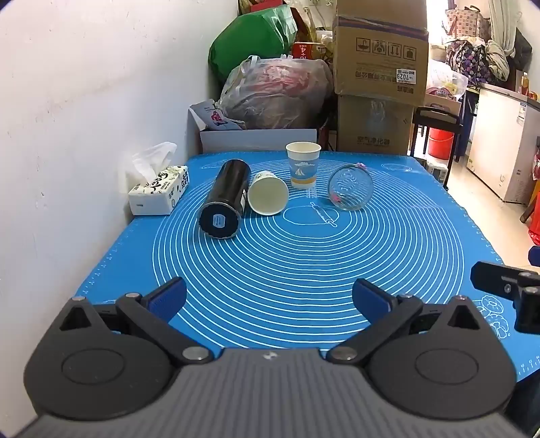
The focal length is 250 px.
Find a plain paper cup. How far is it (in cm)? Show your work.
Pixel: (269, 192)
Edge pixels: (259, 214), (277, 177)
Size in the image = √((277 − 259)² + (214 − 177)²) = 41 px
Physical size ≈ 7.1 cm
Depth = focal length × physical size ÷ size in the image = 250 × 7.1 ÷ 41 = 43.3 cm
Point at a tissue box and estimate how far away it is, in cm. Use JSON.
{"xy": [156, 198], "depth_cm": 43.8}
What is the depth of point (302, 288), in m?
0.302
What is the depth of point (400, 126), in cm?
68.4
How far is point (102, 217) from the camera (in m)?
0.380
